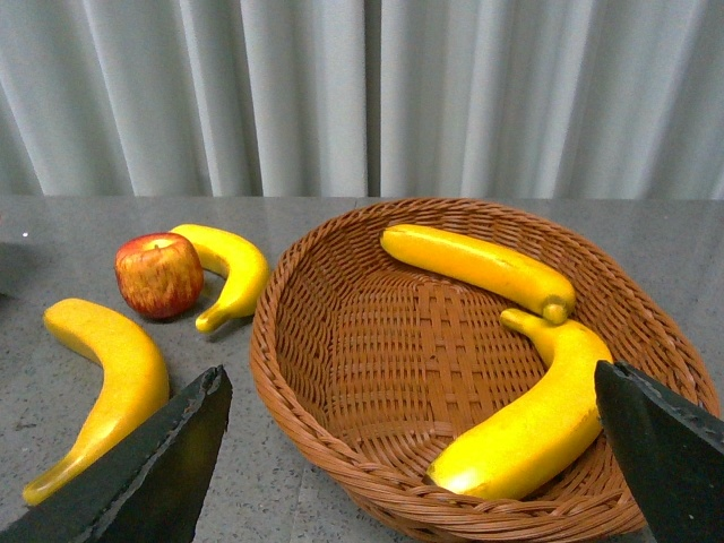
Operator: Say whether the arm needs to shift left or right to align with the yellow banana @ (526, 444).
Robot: Right.
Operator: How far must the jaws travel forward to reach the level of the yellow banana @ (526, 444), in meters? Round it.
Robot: 0.07 meters.
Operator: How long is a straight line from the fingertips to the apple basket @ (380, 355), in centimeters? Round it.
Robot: 23 centimeters.
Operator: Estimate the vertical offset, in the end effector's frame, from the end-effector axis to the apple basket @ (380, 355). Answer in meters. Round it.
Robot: 0.14 meters down.
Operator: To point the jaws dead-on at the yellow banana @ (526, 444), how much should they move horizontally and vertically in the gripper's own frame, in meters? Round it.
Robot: 0.07 meters to the right, then 0.11 meters down.
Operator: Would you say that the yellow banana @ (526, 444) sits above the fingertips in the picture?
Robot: No.
